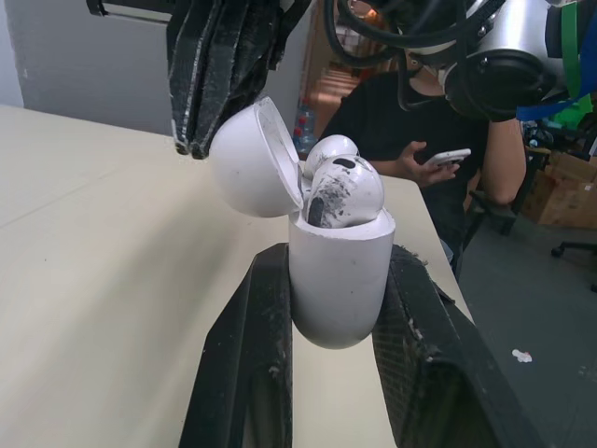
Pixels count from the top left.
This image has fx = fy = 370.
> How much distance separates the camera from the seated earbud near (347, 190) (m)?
0.065
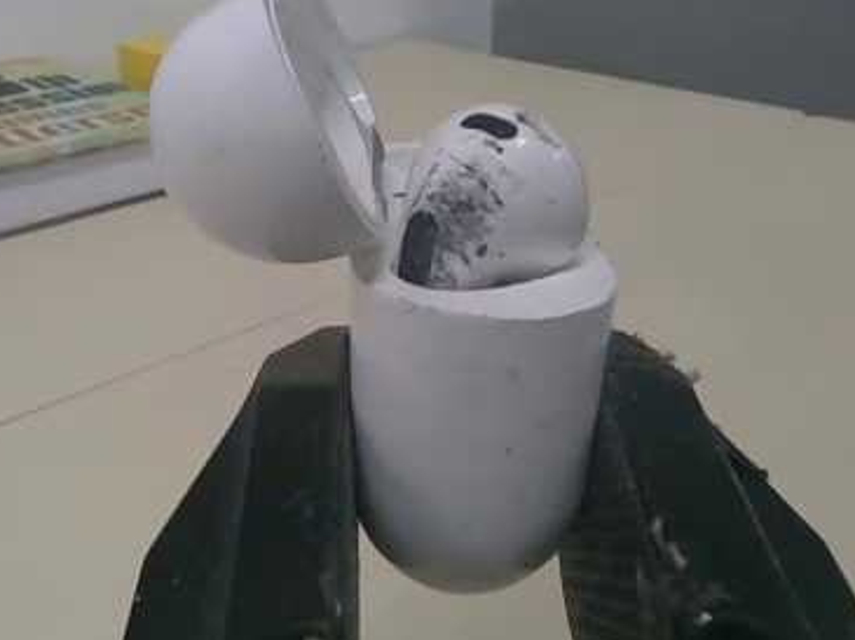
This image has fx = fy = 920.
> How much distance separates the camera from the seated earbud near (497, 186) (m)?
0.066
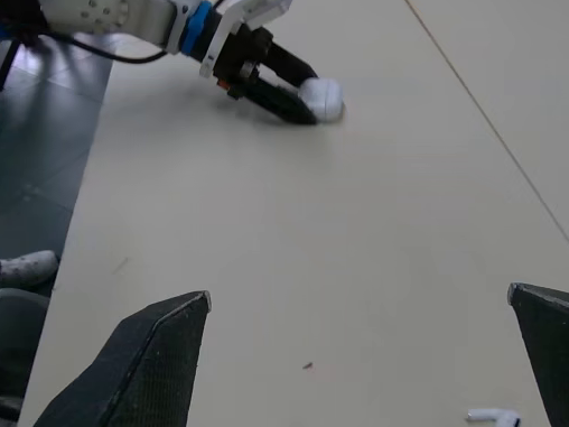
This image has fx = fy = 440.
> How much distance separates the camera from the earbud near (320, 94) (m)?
0.420
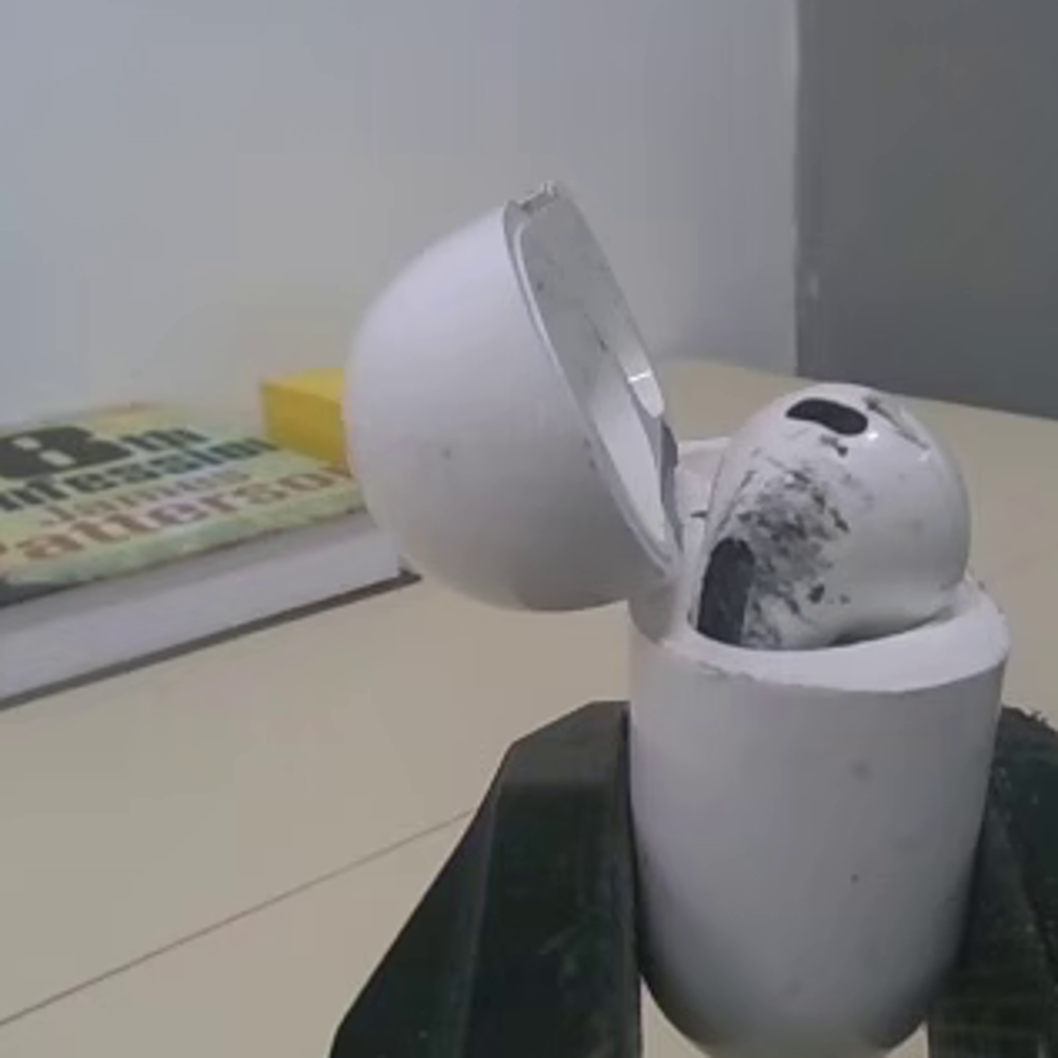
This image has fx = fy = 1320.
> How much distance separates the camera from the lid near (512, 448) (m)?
0.063
